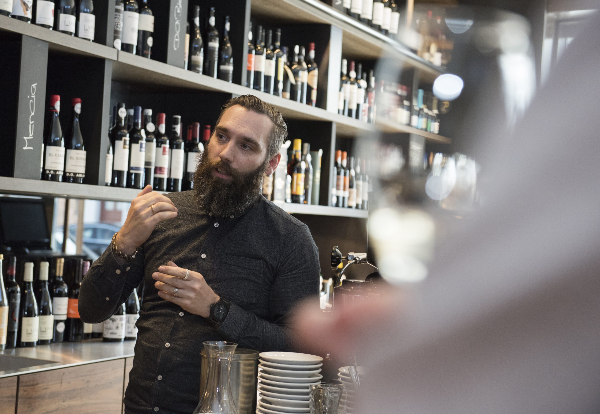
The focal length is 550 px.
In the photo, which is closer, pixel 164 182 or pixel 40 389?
pixel 40 389

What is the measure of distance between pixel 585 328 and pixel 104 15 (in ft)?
7.05

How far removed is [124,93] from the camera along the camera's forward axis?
105 inches

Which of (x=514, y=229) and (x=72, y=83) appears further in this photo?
(x=72, y=83)

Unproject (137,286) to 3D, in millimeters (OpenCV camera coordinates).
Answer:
(-523, 255, 1773)

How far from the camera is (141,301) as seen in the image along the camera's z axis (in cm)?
273

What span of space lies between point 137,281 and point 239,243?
363mm

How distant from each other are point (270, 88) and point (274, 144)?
1.07 metres

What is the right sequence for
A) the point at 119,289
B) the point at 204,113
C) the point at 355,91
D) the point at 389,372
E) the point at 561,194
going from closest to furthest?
the point at 561,194
the point at 389,372
the point at 119,289
the point at 204,113
the point at 355,91

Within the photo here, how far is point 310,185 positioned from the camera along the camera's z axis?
3293 millimetres

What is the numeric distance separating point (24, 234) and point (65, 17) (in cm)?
100

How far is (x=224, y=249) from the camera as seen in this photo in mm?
1717

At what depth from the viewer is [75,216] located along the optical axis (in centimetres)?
266

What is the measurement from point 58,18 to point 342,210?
197 cm

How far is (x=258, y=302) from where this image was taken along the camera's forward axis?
5.61ft

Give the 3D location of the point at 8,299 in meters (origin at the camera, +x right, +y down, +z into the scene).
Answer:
(-1.14, 0.36, 2.16)

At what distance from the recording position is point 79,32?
1.99 meters

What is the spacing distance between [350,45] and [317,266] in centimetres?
223

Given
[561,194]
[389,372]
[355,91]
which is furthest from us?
[355,91]

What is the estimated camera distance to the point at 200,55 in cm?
251

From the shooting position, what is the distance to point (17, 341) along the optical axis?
214 centimetres

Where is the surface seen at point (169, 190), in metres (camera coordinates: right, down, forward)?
(-0.58, -0.07, 2.46)

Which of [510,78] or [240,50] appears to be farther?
[240,50]
